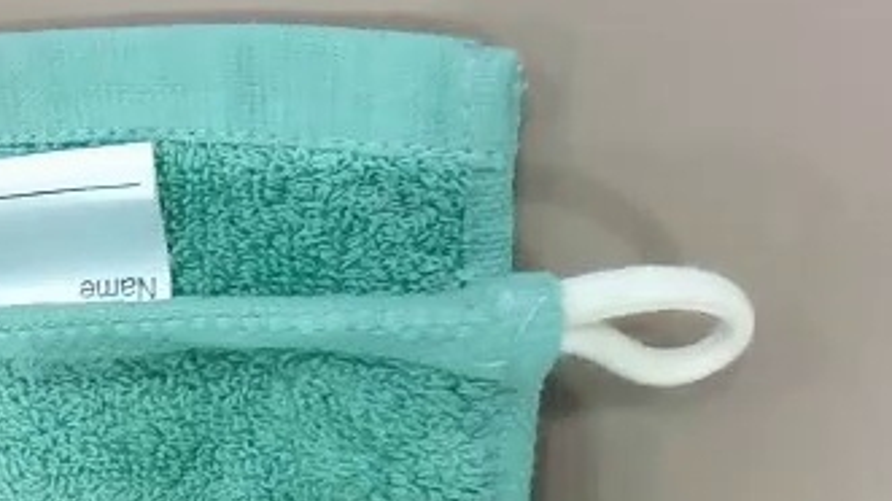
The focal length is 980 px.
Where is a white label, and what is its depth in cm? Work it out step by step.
Position in the image: (66, 219)
Endpoints: (59, 151), (75, 301)
Apparent span = sqrt((75 - 59)^2 + (301 - 151)^2) = 151 px
Physical span: about 2.3 cm
Distance = focal length * physical span / apparent span = 980 * 2.3 / 151 = 14.9 cm
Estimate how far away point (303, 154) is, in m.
0.14
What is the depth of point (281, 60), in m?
0.13
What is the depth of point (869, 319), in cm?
13.7
